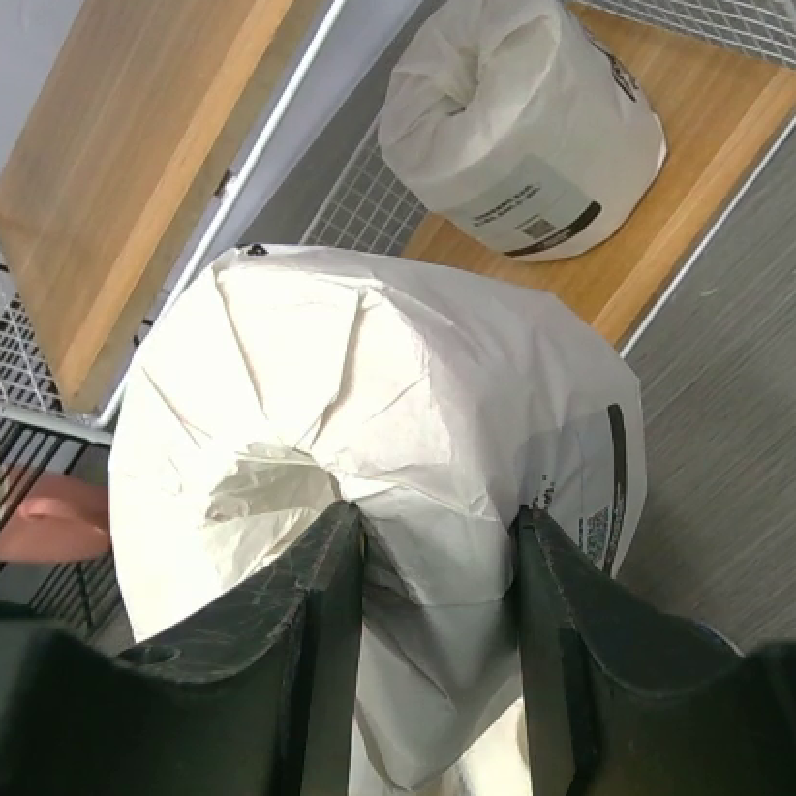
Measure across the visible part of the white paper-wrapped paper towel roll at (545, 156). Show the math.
True span ≈ 14.1 cm
Edge pixels: (420, 31), (616, 227)
Span in the image = √((616 − 420)² + (227 − 31)²) = 277 px
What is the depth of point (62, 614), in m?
0.71
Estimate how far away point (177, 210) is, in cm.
24.4
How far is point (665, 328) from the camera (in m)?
0.40
